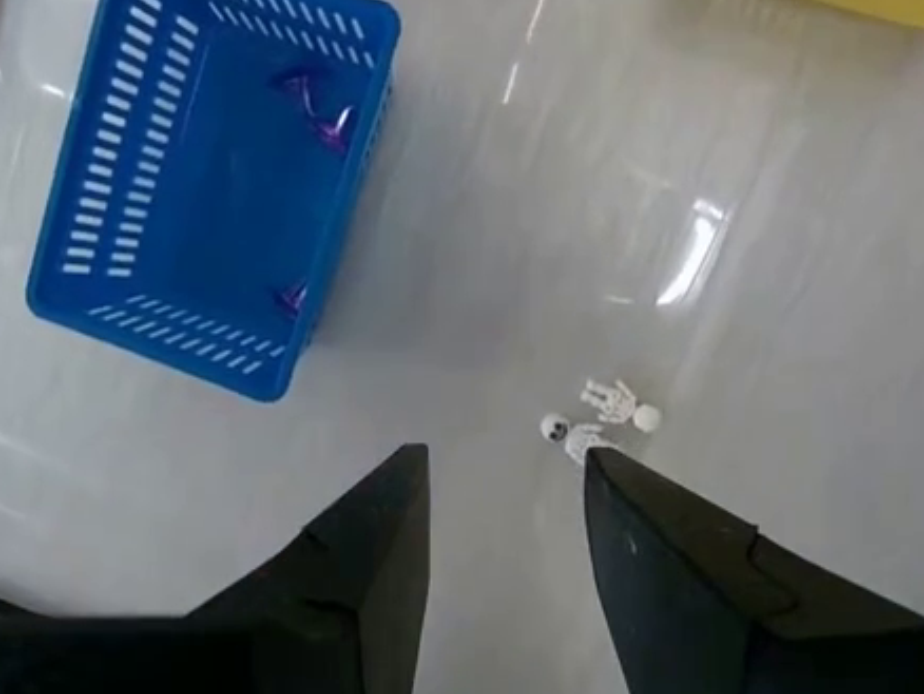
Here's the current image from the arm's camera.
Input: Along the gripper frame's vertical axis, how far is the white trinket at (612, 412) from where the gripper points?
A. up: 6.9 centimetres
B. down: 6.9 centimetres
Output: B
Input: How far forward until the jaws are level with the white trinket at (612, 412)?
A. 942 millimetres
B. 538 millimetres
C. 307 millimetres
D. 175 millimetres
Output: D
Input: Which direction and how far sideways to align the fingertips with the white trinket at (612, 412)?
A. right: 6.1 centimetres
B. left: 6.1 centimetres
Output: A
